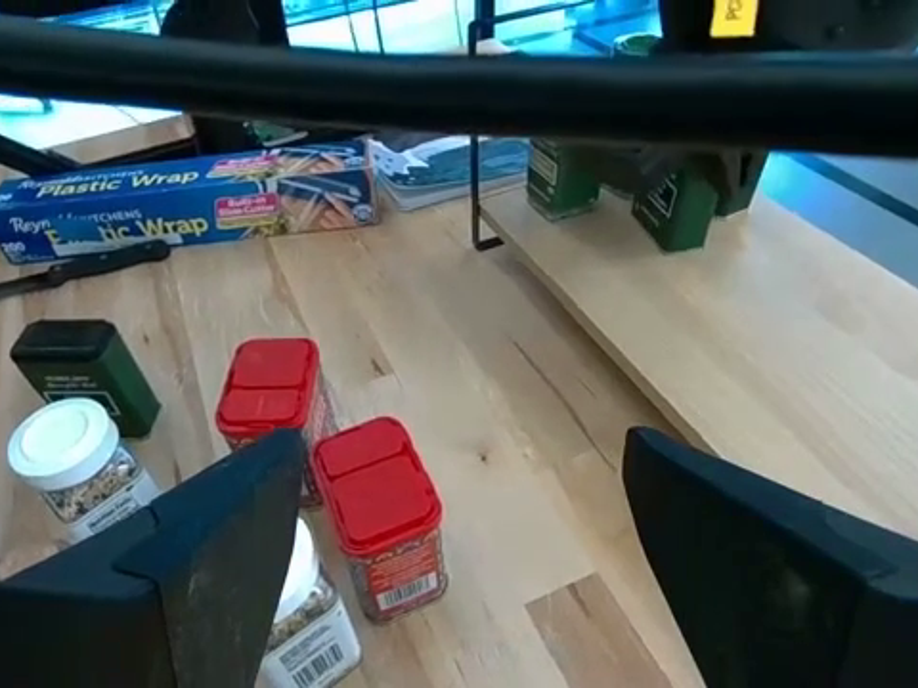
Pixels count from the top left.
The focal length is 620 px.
Operator: Is it true that the white-lidded jar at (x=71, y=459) is anywhere but the right half of the image?
Robot: Yes.
Operator: Hand placement for shoving the white-lidded jar toward the gripper: right or left side of it, from the camera's view?
Robot: Left.
